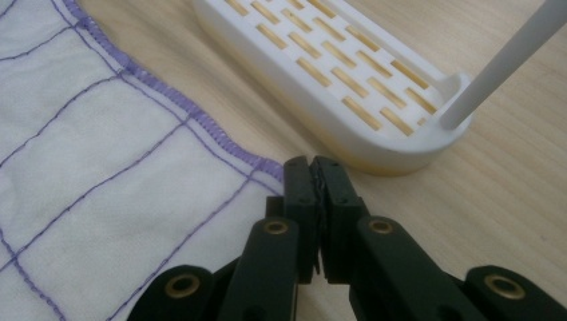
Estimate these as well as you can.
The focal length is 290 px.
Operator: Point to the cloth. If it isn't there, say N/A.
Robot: column 100, row 167
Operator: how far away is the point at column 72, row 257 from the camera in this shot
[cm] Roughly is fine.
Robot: 12 centimeters
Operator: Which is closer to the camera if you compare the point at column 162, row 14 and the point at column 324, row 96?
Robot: the point at column 324, row 96
